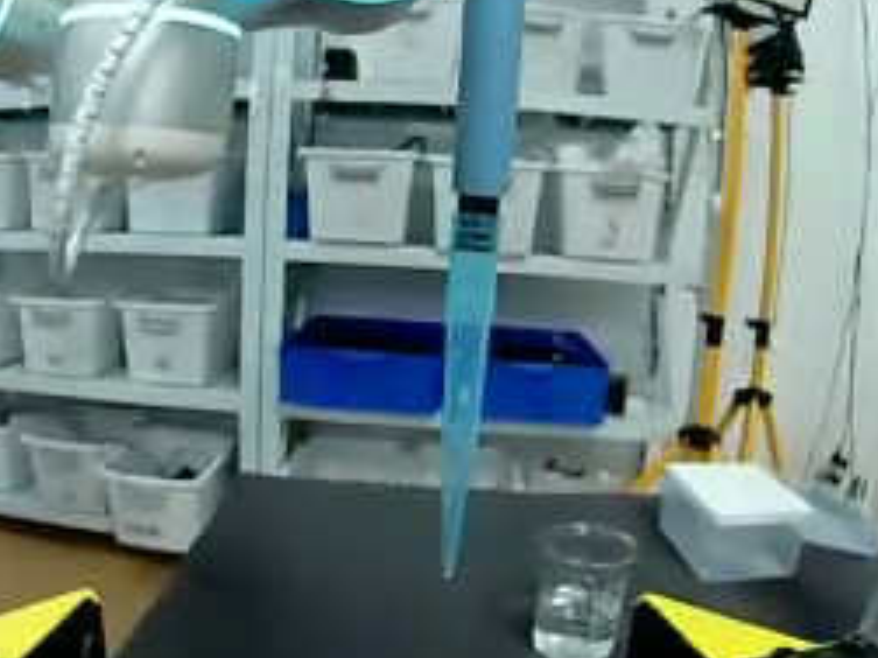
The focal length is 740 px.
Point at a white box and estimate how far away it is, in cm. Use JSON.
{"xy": [362, 190], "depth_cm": 180.0}
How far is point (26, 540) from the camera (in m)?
2.08
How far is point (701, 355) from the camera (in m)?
1.77
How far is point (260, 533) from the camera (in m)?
0.65
